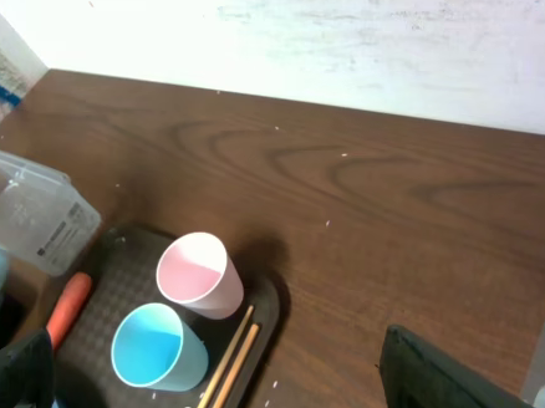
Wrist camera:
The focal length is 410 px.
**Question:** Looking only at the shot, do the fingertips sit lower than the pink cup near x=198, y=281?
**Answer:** Yep.

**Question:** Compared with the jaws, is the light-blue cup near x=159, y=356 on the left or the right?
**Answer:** Left!

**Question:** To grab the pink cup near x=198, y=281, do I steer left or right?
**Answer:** Going by the photo, left.

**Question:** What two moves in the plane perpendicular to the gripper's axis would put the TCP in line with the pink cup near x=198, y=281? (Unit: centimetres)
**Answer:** Aligning the claw with the pink cup near x=198, y=281 in gripper coordinates takes 2.6 centimetres left and 17.4 centimetres down.

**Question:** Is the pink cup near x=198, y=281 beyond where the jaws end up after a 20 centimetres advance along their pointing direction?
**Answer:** yep

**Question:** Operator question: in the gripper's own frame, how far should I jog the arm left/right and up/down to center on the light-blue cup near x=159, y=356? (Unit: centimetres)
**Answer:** It's 6.6 centimetres left and 23.9 centimetres down in the gripper's frame.

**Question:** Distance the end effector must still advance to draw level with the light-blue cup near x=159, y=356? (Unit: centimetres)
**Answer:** 24.9 centimetres forward.

